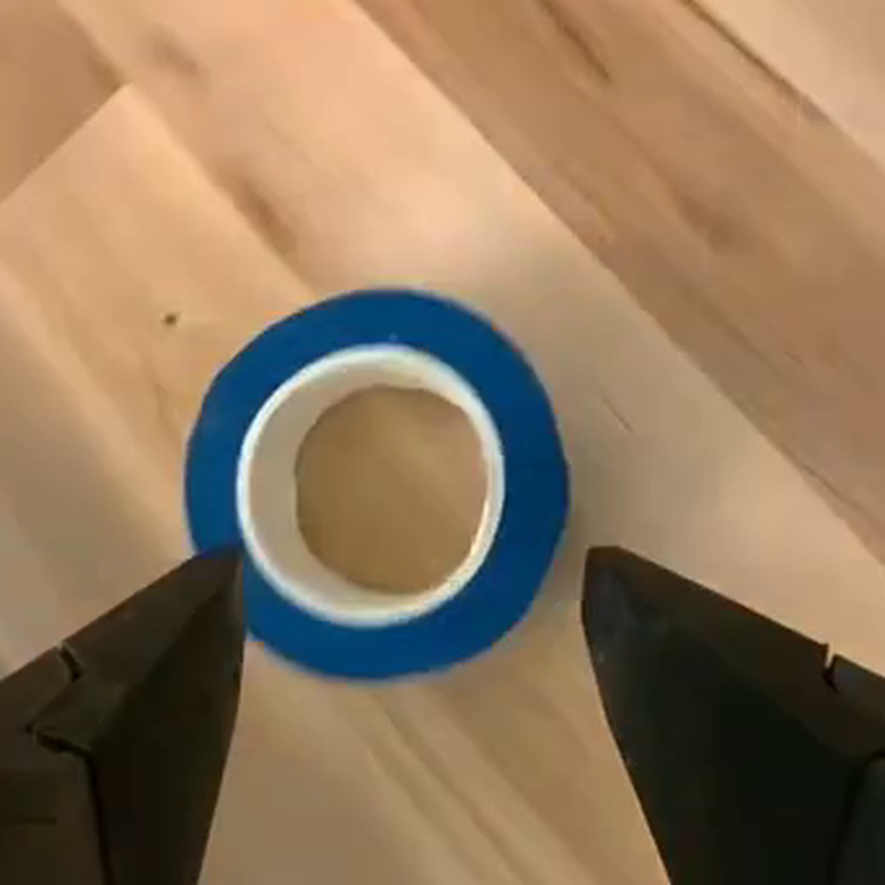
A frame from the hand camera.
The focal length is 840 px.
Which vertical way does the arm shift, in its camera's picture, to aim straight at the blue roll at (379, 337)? Up.
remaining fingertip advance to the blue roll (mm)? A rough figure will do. 38 mm.
